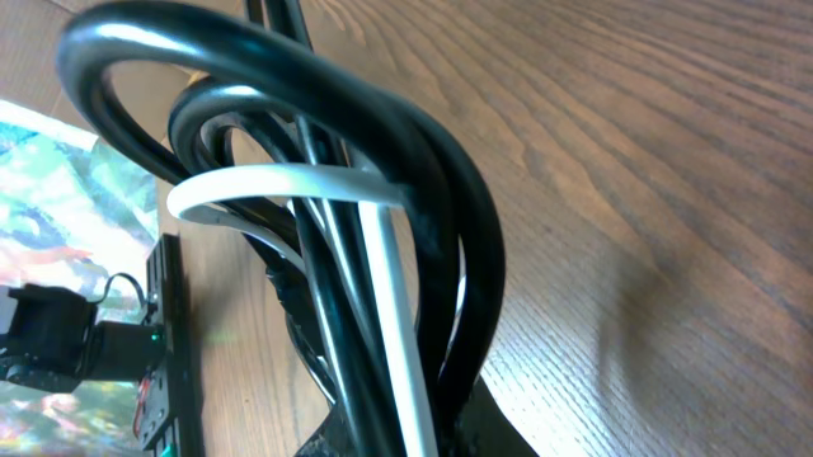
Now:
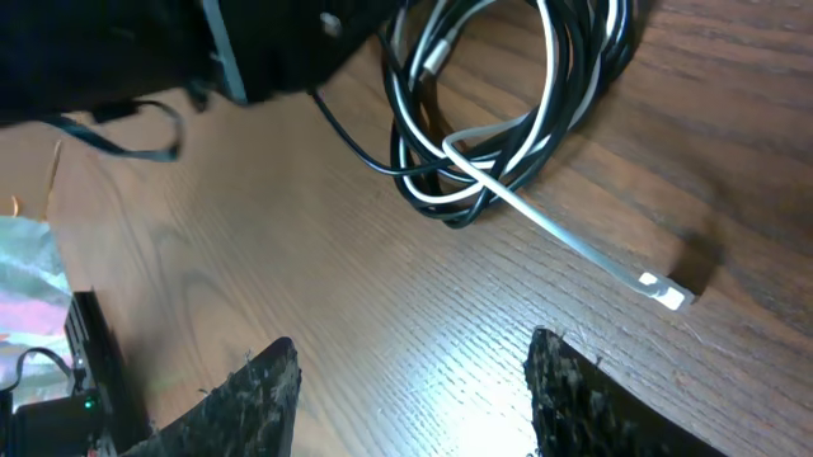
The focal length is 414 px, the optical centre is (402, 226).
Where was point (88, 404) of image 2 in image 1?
[154, 337]
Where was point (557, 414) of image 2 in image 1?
on the gripper
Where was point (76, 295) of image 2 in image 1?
[165, 236]
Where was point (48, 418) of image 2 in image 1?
[121, 339]
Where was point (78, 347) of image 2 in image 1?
[156, 283]
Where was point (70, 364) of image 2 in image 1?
[145, 296]
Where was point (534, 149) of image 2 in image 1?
moved
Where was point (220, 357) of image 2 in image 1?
[284, 331]
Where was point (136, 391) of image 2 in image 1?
[195, 338]
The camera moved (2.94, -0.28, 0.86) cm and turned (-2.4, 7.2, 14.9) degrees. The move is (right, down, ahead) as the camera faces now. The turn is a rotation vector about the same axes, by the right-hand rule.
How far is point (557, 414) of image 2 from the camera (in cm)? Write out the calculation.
Match in image 1: it moves with the camera, so can't triangulate
Depth ≈ 6.5 cm
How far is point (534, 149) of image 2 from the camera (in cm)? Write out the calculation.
Match in image 1: it moved, so can't triangulate
Depth ≈ 17.2 cm
